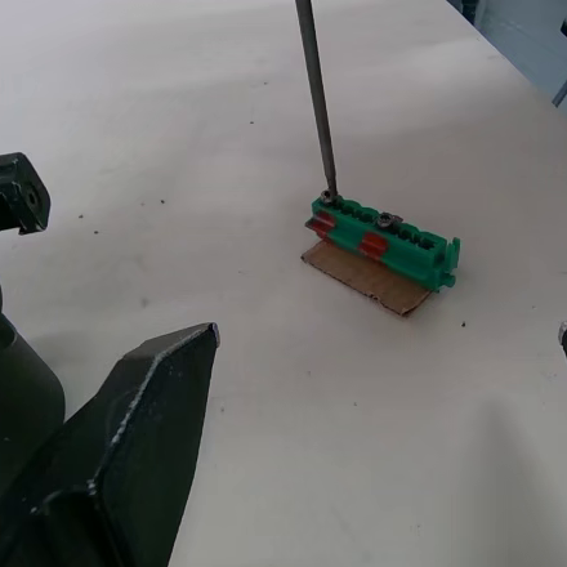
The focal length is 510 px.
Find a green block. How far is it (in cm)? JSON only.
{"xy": [413, 251], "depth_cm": 14.2}
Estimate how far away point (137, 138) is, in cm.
20.7
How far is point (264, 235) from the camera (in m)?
0.168
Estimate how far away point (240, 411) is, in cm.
12.7
